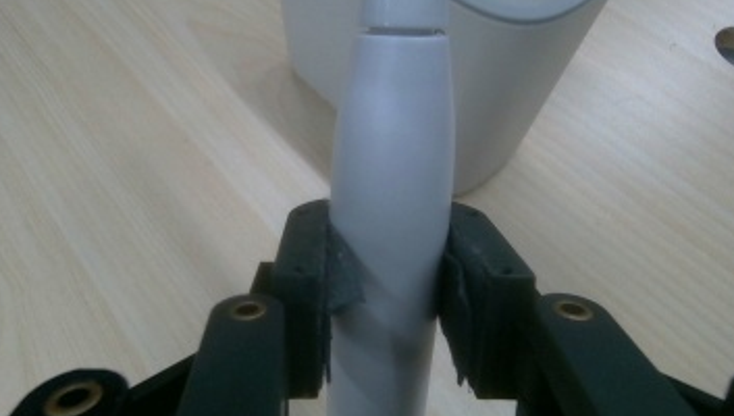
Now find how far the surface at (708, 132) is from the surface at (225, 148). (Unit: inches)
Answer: Approx. 11.0 in.
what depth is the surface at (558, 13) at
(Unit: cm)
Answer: Approx. 14.7 cm.
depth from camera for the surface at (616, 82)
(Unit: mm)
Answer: Approx. 292 mm.
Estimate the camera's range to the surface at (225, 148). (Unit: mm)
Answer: Approx. 248 mm.
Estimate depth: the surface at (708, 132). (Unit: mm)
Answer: Approx. 276 mm.
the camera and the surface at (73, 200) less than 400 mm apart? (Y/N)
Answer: Y.
